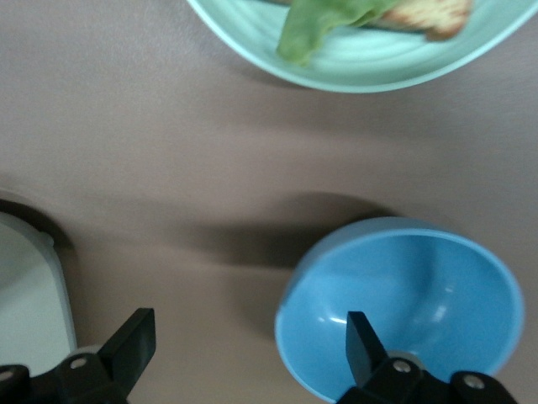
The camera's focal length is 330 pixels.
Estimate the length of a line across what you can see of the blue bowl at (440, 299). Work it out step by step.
Real span: about 13.4 cm
Opposite edges: (276, 322), (516, 283)
Span in the image = sqrt((516 - 276)^2 + (322 - 283)^2) = 243 px
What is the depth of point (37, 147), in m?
0.21
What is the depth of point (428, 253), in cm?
21.6
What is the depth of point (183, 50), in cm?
18.1
